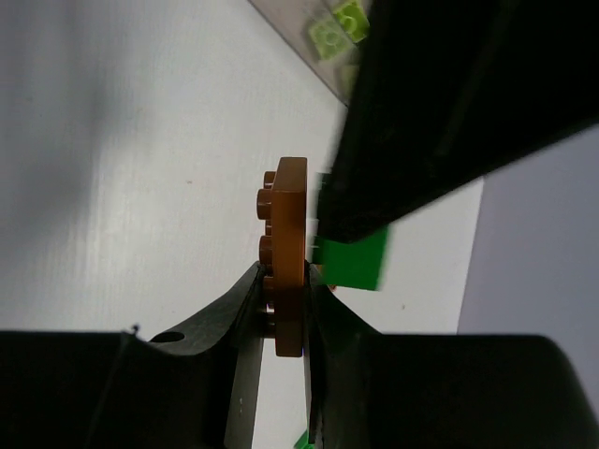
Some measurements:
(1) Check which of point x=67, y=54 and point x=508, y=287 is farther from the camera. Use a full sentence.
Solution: Comparing point x=67, y=54 with point x=508, y=287, the object at greater depth is point x=508, y=287.
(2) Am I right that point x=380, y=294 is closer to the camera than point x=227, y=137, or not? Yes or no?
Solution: No.
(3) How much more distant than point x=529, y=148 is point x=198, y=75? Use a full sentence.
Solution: The range offset of point x=198, y=75 beyond point x=529, y=148 is 17.8 cm.
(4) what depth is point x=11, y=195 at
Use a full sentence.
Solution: In camera coordinates, point x=11, y=195 has a depth of 19.3 cm.
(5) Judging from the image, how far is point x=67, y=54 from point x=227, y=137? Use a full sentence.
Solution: The segment joining point x=67, y=54 and point x=227, y=137 has a length of 11.1 cm.
